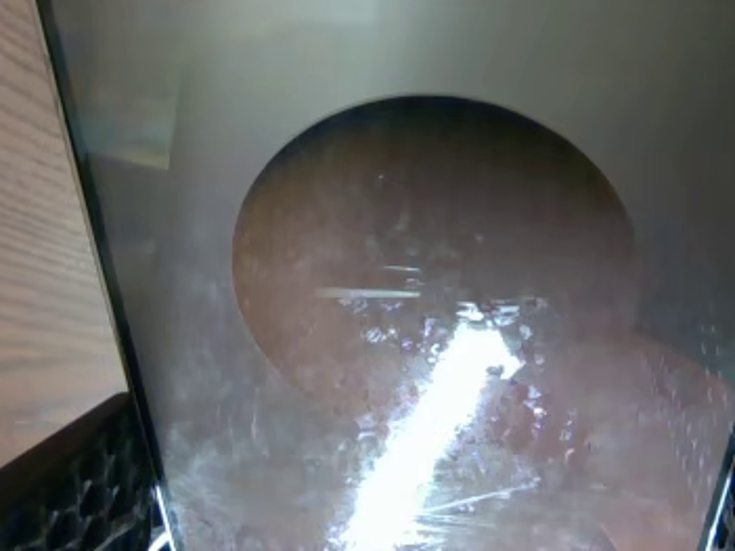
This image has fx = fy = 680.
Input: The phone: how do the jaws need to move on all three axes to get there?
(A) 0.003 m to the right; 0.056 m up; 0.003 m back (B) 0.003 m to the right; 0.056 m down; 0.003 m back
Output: (A)
